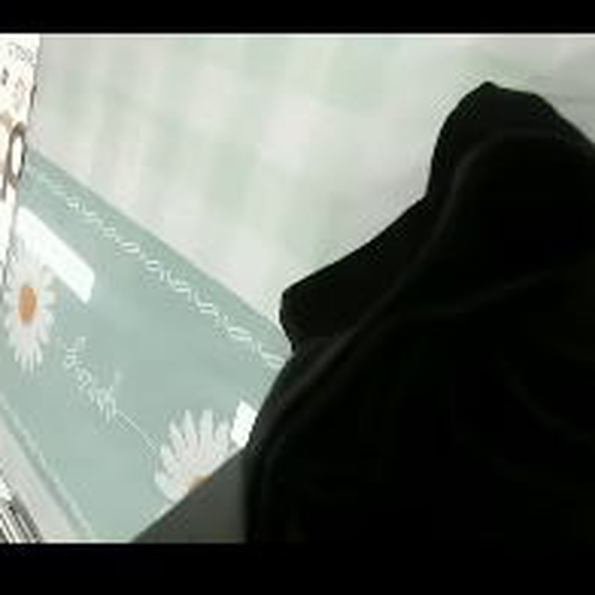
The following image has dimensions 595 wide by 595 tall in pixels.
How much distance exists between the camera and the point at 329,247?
1.168 feet

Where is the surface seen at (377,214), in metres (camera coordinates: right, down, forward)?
(0.038, -0.039, 0.332)

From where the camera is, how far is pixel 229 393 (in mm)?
421

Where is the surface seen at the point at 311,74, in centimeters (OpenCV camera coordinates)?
(0.7, -11.6, 36.9)

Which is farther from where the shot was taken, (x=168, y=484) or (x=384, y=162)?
(x=168, y=484)

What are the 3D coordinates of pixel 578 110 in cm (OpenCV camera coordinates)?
(10.2, -6.8, 26.3)

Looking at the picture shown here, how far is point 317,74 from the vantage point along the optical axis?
0.36 m

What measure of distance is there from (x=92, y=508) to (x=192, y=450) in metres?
0.17

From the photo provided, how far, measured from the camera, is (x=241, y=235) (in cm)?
41.2

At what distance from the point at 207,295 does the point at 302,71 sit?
14.7 centimetres

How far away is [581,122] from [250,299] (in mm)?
204

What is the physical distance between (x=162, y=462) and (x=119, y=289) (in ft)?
0.44

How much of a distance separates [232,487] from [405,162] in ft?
0.68

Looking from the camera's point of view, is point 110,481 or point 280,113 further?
point 110,481

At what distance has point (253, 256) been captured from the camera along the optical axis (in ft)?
1.32

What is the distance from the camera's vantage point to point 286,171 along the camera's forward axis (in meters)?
0.38

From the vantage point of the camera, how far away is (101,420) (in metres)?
0.55

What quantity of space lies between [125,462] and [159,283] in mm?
146

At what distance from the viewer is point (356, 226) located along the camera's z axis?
342 mm

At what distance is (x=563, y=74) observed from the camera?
10.55 inches

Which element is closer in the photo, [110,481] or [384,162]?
[384,162]
